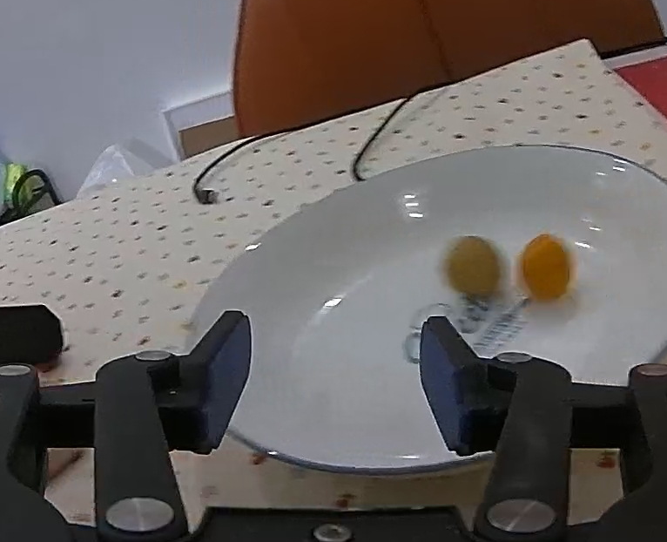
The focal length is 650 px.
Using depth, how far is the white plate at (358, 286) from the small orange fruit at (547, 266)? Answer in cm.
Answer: Approx. 9.6 cm
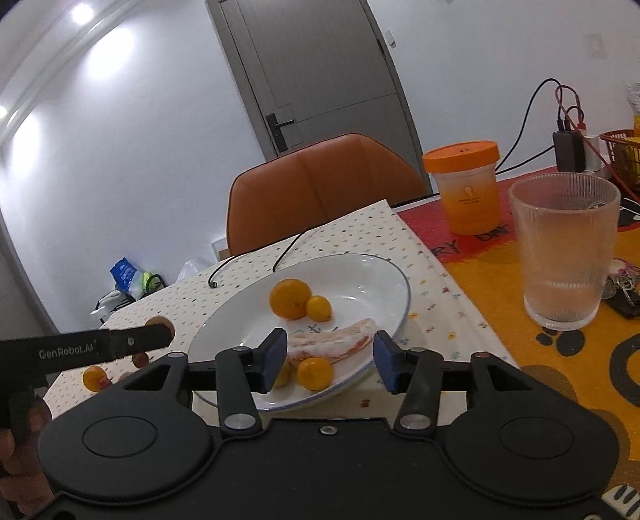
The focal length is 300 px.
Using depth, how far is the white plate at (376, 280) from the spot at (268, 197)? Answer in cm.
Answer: Approx. 46.9 cm
